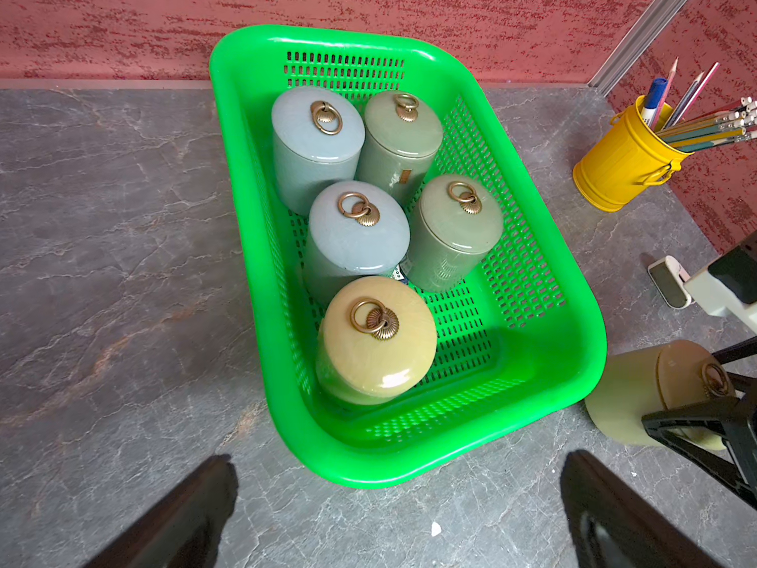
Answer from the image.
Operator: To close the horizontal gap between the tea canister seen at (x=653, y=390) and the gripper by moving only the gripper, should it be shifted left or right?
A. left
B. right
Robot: B
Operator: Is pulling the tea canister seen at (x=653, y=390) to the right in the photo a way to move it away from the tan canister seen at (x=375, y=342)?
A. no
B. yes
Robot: B
